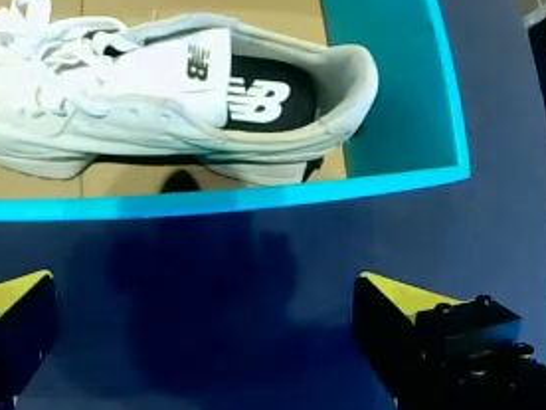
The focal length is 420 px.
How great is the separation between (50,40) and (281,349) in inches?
11.00

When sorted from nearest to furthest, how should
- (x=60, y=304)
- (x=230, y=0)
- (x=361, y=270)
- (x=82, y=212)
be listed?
(x=82, y=212), (x=60, y=304), (x=230, y=0), (x=361, y=270)

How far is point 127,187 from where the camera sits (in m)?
0.291

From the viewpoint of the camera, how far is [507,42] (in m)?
0.432

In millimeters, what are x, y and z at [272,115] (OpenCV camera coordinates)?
(0, -60, 280)

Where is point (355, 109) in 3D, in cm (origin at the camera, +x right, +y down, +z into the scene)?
(4.5, -5.0, 21.8)

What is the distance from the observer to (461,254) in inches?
15.30

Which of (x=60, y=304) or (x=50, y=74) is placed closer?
(x=50, y=74)

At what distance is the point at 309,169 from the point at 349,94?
108mm

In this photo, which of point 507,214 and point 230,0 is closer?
point 230,0

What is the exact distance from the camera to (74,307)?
279 millimetres

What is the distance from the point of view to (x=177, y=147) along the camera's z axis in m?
0.216

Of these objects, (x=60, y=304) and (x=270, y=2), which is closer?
(x=60, y=304)

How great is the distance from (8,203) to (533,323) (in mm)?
538

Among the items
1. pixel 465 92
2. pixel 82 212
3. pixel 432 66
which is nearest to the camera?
pixel 82 212

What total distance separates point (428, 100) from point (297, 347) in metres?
0.215

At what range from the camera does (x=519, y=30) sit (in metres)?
0.443

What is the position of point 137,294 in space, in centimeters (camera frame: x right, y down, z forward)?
(-9.7, 6.9, 29.4)

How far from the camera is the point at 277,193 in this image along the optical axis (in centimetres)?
18.3

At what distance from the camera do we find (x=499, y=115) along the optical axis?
416mm

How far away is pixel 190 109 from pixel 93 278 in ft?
0.537

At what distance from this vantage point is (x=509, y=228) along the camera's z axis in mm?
414

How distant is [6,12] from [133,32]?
87 millimetres
